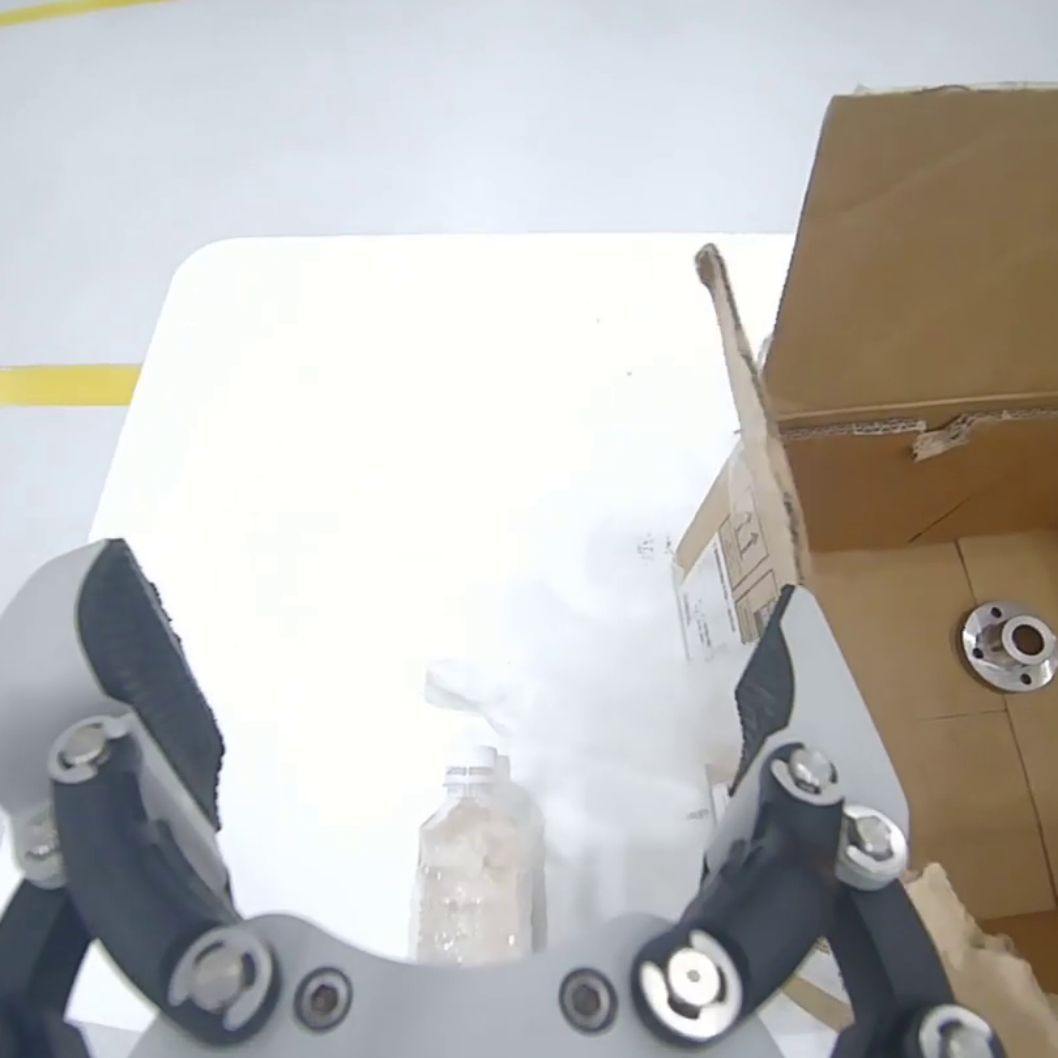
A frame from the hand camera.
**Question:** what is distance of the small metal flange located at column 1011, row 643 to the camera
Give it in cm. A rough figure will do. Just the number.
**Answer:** 36

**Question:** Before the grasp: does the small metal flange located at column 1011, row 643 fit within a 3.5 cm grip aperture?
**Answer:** No

